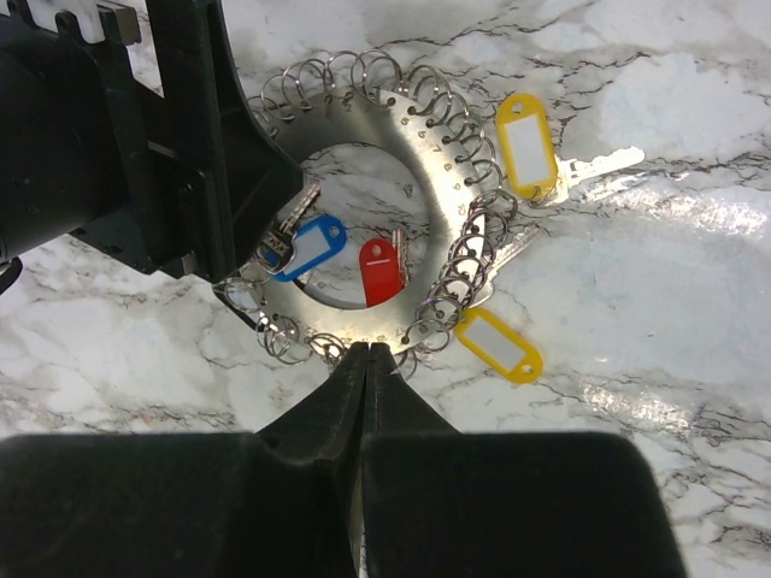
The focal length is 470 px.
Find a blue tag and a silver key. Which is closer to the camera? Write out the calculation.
Blue tag: pixel (322, 237), depth ≈ 25.4 cm
Silver key: pixel (531, 234), depth ≈ 22.6 cm
Compare the depths: 22.6 < 25.4
Closer to the camera: silver key
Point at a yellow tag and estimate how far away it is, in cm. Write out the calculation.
Location: (504, 349)
Edges: (464, 317), (538, 375)
Size in the image = √((538 - 464)² + (375 - 317)²) = 94 px
True size ≈ 4.6 cm
Distance from the camera = focal length × true size / size in the image = 470 × 4.6 / 94 = 23.0 cm
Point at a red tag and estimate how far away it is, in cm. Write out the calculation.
Location: (378, 259)
Edges: (374, 238), (386, 300)
Size in the image = √((386 - 374)² + (300 - 238)²) = 63 px
True size ≈ 3.3 cm
Distance from the camera = focal length × true size / size in the image = 470 × 3.3 / 63 = 24.6 cm
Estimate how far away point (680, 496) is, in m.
0.224
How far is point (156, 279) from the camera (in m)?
0.293
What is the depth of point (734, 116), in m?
0.195
